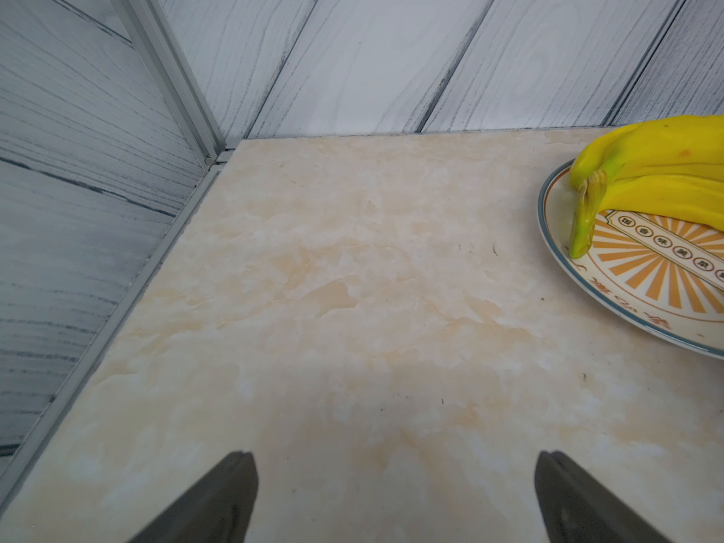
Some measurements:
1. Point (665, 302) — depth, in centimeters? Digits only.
18.4
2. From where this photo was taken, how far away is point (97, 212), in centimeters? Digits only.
29.7
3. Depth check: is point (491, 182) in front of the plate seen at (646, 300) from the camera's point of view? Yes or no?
No.
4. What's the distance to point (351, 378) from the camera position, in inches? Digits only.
7.3
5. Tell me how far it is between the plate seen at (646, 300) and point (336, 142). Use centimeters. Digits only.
31.8
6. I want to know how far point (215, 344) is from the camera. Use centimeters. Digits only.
21.3
